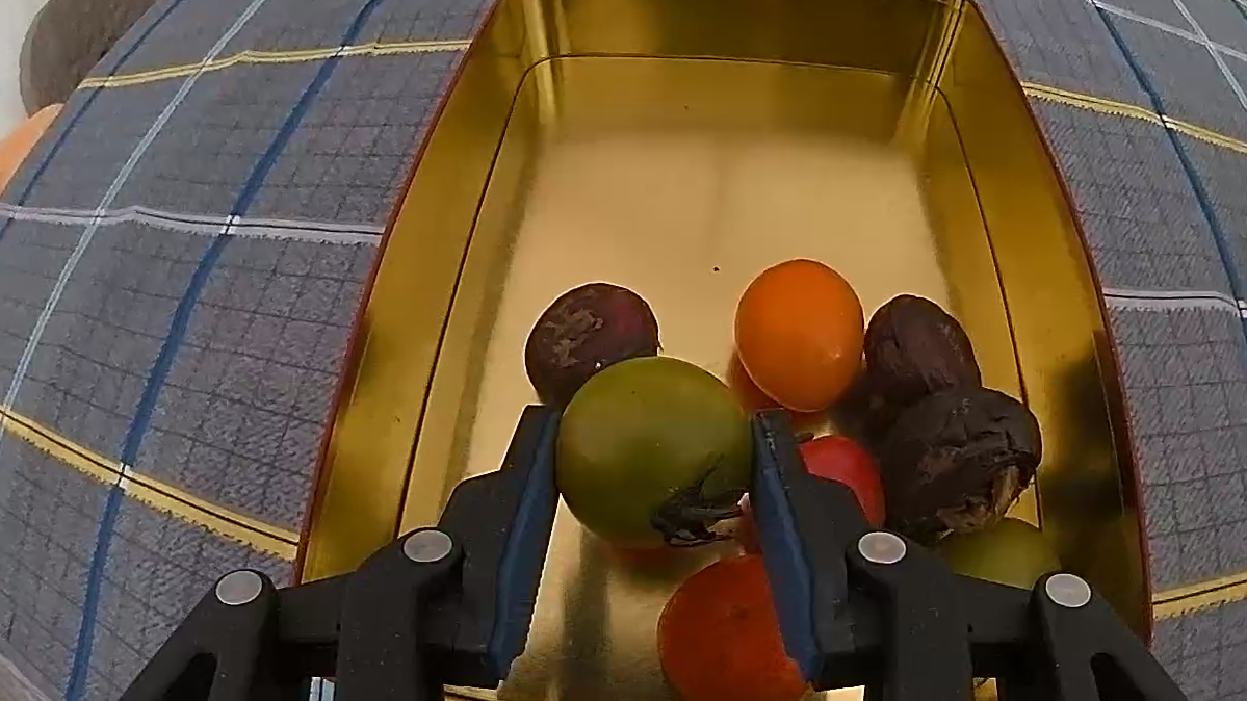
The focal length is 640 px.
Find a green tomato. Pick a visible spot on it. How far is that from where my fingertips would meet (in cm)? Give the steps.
Where the fingertips would meet: pixel (647, 424), depth ≈ 13.1 cm
Green tomato: pixel (653, 450), depth ≈ 10.3 cm
Forward = object depth - fingertip depth = 10.3 - 13.1 = -2.8 cm
Right of the fingertips ≈ 0.1 cm
Down from the fingertips ≈ -0.3 cm
Distance = √(forward² + right² + down²) = √((-2.8)² + 0.1² + (-0.3)²) = 2.8 cm
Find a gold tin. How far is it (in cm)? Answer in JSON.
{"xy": [461, 222], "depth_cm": 19.6}
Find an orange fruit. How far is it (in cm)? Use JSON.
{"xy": [799, 331], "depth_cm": 15.2}
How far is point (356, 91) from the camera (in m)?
0.259
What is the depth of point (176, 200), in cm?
22.8
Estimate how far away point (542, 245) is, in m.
0.204
